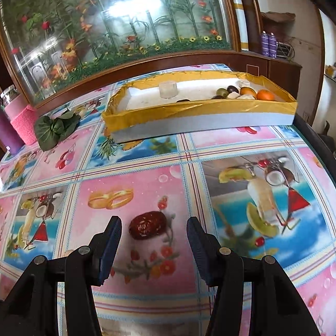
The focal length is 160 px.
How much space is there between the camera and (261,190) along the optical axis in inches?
5.34

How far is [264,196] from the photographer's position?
131mm

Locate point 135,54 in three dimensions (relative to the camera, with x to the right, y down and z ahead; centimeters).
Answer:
(-21.4, -83.2, 92.7)

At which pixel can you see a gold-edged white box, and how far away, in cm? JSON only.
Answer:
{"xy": [197, 114], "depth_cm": 18.4}

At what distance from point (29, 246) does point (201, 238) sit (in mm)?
202

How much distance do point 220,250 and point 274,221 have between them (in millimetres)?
78

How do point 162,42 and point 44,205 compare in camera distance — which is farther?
point 162,42

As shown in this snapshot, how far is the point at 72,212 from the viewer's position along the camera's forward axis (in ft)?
0.493

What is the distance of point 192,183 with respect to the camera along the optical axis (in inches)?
6.09

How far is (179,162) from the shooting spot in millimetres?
176

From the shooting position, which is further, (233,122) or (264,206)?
(233,122)

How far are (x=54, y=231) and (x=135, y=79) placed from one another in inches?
15.97

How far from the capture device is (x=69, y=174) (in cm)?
19.5

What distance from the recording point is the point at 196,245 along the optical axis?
0.301 feet

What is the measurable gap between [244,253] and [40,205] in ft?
0.818

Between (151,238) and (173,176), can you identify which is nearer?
(151,238)

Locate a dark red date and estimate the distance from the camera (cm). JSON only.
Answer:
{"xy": [147, 228], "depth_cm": 11.9}

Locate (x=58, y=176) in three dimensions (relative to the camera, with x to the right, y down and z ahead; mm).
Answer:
(-164, 11, 197)

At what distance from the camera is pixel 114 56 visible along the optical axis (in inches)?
36.30
